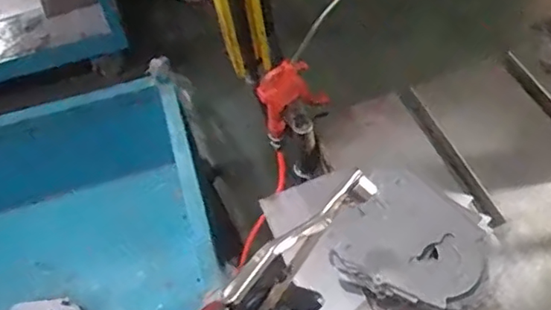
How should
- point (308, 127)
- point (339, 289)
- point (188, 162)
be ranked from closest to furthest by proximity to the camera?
1. point (339, 289)
2. point (308, 127)
3. point (188, 162)

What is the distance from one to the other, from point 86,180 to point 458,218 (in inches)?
54.41

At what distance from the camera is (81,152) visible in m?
1.682

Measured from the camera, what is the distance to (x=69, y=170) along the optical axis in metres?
1.718

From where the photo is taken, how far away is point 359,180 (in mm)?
490

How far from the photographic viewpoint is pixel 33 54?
2110 mm

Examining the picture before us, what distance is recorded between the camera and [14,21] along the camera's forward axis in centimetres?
224.0

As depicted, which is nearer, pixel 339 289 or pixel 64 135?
pixel 339 289

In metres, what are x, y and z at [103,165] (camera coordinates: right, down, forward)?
(-0.501, 0.029, 1.731)

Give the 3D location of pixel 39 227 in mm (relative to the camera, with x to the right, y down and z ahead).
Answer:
(-713, 220, 1810)

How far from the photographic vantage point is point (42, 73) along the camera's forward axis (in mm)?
2104

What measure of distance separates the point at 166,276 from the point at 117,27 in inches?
38.10

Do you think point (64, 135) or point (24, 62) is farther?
point (24, 62)

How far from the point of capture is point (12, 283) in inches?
72.03

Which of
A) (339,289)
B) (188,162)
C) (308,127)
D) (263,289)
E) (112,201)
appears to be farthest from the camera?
(112,201)

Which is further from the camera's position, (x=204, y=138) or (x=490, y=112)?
(x=204, y=138)

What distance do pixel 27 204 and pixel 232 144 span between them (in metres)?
0.654

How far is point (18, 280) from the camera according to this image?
1838 millimetres

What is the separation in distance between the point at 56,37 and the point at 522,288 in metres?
2.062

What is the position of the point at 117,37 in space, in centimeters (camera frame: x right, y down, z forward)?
(-56.7, -42.6, 211.1)

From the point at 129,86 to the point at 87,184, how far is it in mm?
368

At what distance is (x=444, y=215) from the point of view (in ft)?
1.928

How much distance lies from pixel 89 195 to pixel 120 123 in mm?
266
